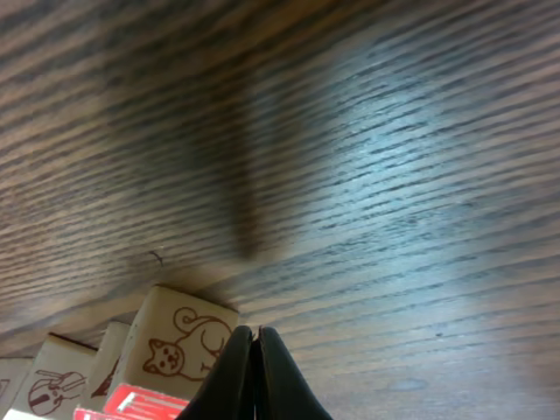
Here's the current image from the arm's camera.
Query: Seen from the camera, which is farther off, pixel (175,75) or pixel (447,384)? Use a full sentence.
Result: Between pixel (175,75) and pixel (447,384), the greater distance from the camera belongs to pixel (447,384).
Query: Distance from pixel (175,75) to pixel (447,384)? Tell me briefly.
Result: distance from pixel (447,384) to pixel (175,75) is roughly 15.0 cm
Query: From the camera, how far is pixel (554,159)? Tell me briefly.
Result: The camera's distance to pixel (554,159) comes out to 7.6 cm.
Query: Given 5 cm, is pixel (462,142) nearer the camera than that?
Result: no
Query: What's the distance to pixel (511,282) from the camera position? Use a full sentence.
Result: From the viewpoint of this photo, pixel (511,282) is 10.3 cm away.
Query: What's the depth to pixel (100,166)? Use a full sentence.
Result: From the viewpoint of this photo, pixel (100,166) is 8.3 cm away.
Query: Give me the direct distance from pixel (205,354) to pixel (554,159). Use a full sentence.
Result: Measured in 3D, the distance from pixel (205,354) to pixel (554,159) is 9.7 cm.
